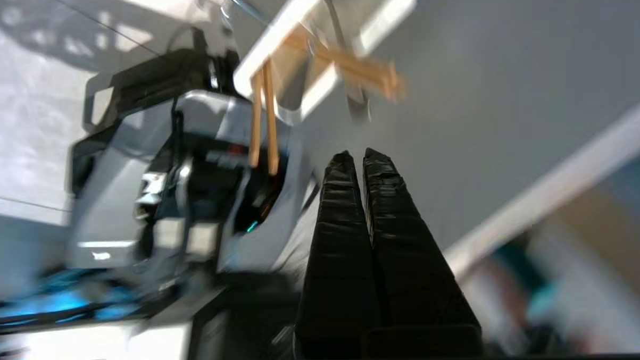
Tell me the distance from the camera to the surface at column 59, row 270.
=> 1.238 meters.
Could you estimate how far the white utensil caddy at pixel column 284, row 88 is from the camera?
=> 0.347 meters.
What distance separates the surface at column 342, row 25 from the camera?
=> 0.333 meters.
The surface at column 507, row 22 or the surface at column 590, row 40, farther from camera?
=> The surface at column 507, row 22.
